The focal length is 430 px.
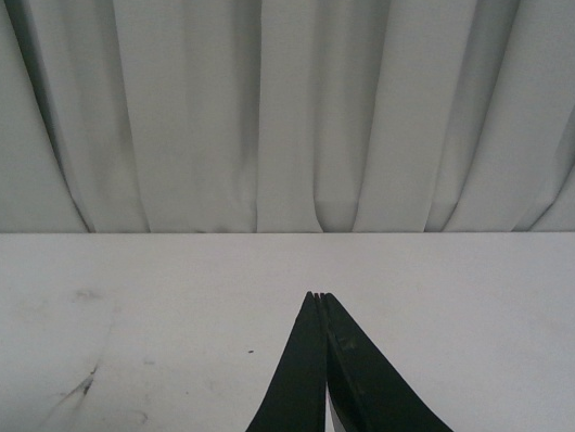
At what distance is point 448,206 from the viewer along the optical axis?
56.0 cm

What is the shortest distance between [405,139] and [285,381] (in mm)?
436

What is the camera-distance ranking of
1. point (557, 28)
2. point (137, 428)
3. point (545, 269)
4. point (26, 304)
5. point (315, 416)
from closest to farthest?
1. point (315, 416)
2. point (137, 428)
3. point (557, 28)
4. point (26, 304)
5. point (545, 269)

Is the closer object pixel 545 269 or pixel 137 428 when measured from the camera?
pixel 137 428

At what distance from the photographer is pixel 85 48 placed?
42.0cm

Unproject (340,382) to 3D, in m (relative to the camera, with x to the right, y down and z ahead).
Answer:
(0.009, 0.029, 0.077)

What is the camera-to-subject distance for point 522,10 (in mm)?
409

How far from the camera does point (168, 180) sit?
51.4 centimetres

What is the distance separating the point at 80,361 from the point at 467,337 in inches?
14.86

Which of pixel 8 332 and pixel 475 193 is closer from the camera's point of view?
pixel 8 332

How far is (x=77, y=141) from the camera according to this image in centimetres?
47.8

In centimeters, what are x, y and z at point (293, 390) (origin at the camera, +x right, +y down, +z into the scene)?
(0.1, 2.8, 7.0)

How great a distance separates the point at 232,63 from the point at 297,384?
412mm

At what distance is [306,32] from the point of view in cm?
40.6

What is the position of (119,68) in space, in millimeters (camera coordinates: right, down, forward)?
(-175, -154, 437)

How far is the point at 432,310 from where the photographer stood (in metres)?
0.47

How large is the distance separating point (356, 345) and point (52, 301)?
484 millimetres

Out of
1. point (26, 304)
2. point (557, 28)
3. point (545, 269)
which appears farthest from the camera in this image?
point (545, 269)

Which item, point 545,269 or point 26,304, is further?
point 545,269

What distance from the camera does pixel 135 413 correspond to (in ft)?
1.18

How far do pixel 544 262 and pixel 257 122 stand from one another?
393 millimetres

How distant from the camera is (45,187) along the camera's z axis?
52.3cm

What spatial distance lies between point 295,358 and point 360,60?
419mm
